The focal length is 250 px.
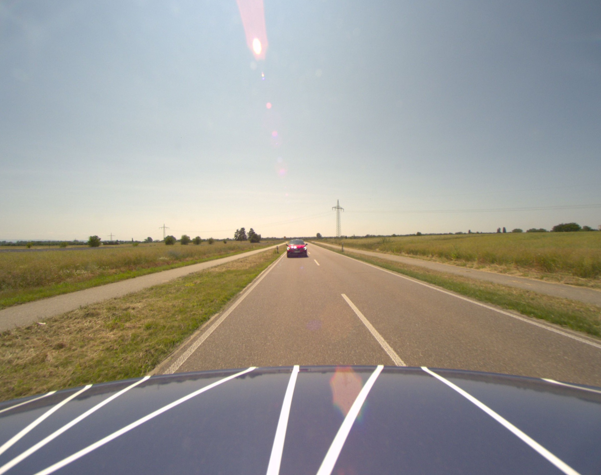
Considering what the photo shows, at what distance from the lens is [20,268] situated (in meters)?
10.8

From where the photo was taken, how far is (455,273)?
1338 centimetres

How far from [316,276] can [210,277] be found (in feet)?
17.8

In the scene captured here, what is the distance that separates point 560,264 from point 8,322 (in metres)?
19.6

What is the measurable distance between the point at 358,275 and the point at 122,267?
13614mm

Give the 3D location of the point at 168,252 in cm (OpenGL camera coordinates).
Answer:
(-1158, -130, -2155)

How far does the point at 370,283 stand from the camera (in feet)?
30.7

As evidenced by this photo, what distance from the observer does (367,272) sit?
1242 centimetres

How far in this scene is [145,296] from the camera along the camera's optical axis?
848cm

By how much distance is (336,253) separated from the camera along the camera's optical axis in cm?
2731

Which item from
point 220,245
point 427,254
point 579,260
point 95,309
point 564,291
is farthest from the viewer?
point 220,245

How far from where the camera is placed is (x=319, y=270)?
13.3m

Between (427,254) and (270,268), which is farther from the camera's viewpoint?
(427,254)

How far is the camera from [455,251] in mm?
18669

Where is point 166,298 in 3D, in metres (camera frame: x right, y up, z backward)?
(-4.38, -1.98, -8.00)

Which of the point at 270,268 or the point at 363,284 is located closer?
the point at 363,284

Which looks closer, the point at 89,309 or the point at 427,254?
the point at 89,309

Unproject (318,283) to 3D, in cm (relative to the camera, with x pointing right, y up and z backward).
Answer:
(68, -175, -933)

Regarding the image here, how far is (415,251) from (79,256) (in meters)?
26.6

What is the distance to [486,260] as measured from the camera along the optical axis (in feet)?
50.4

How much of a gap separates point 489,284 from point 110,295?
14.8 meters

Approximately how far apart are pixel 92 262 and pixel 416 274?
16759 mm

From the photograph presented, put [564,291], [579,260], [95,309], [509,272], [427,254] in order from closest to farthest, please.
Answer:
1. [95,309]
2. [564,291]
3. [579,260]
4. [509,272]
5. [427,254]
